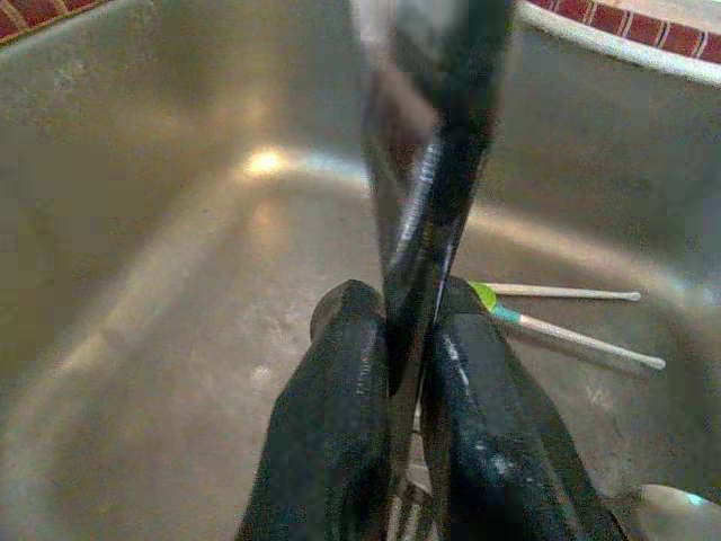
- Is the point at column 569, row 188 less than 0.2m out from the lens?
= Nope
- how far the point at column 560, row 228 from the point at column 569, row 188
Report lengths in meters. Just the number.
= 0.032
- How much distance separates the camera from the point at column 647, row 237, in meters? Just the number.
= 0.299
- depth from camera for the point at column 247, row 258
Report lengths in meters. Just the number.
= 0.298
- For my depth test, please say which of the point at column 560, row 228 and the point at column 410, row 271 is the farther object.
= point at column 560, row 228
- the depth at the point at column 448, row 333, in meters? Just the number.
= 0.071
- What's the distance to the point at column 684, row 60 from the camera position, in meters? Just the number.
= 0.227
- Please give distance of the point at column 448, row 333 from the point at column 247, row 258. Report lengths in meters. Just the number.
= 0.244
